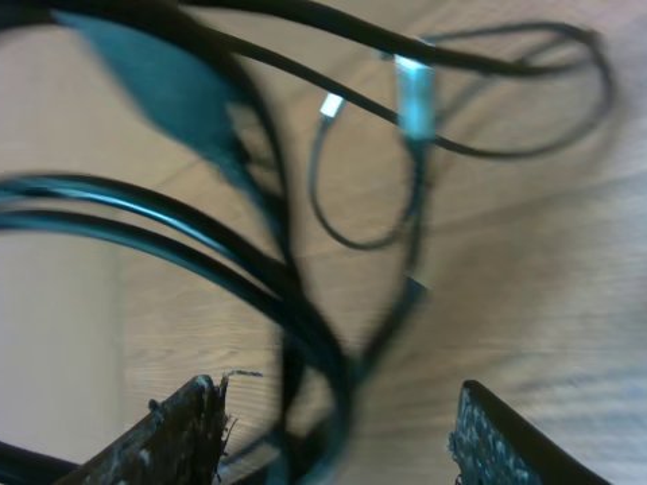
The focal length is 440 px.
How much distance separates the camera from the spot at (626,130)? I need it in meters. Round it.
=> 0.23 m
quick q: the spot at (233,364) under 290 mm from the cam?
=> No
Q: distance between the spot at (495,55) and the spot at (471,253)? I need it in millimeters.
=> 134 mm
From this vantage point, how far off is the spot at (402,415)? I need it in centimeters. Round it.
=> 33 cm
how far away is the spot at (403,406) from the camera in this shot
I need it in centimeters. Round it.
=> 33 cm
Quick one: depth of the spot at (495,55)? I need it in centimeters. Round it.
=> 29 cm
